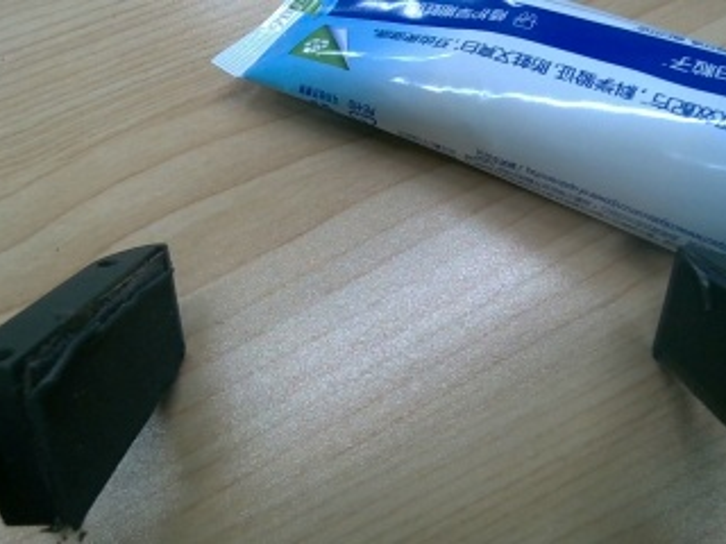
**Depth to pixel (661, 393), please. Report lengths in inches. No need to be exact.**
4 inches.

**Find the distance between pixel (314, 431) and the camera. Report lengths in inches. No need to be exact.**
4 inches.

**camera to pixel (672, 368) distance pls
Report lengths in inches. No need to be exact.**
3 inches.

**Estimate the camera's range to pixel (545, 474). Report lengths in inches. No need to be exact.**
3 inches.

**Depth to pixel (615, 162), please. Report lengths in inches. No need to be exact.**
3 inches.

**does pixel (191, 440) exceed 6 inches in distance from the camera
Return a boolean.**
False

